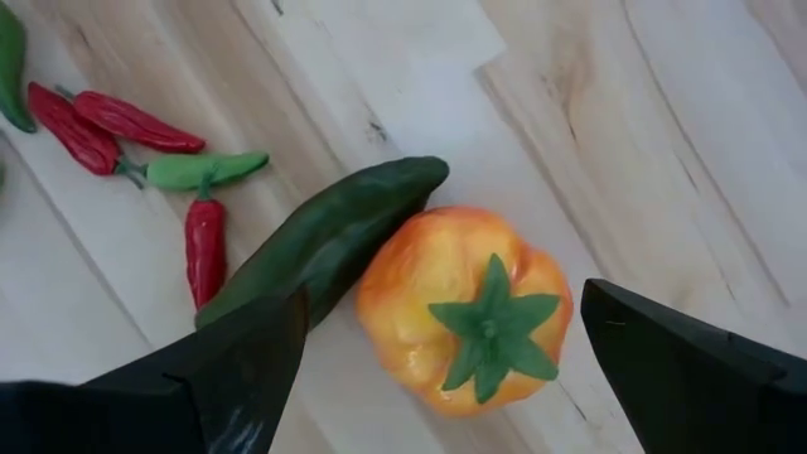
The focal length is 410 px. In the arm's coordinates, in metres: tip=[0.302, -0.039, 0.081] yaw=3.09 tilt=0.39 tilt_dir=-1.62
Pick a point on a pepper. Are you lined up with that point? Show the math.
Pepper: pixel (467, 309)
Where the gripper would land: (443, 288)
Offset right in the image ≈ 0.007 m
Offset up in the image ≈ -0.007 m
Image right, in the arm's axes = (cos(yaw), sin(yaw)) = (cos(3.09), sin(3.09)) = (-0.999, 0.052)
Image up, in the arm's axes = (-sin(yaw), cos(yaw)) = (-0.052, -0.999)
Move = offset right × image right + offset up × image up = 0.007 × (-0.999, 0.052) + (-0.007) × (-0.052, -0.999) = (-0.007, 0.007) m
Goal = tip + move = (0.302, -0.039) + (-0.007, 0.007) = (0.295, -0.032) m
Length of the move = √((-0.007)² + 0.007²) = 0.010 m
Lined up (within 0.02 m)? 0.010 < 0.02, so yes
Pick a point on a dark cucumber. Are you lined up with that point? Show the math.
Dark cucumber: pixel (320, 246)
Where the gripper would land: (443, 288)
Offset right in the image ≈ -0.048 m
Offset up in the image ≈ 0.013 m
Image right, in the arm's axes = (cos(yaw), sin(yaw)) = (cos(3.09), sin(3.09)) = (-0.999, 0.052)
Image up, in the arm's axes = (-sin(yaw), cos(yaw)) = (-0.052, -0.999)
Move = offset right × image right + offset up × image up = -0.048 × (-0.999, 0.052) + 0.013 × (-0.052, -0.999) = (0.047, -0.015) m
Goal = tip + move = (0.302, -0.039) + (0.047, -0.015) = (0.349, -0.054) m
Length of the move = √(0.047² + (-0.015)²) = 0.049 m
Lined up (within 0.02 m)? 0.049 ≥ 0.02, so no
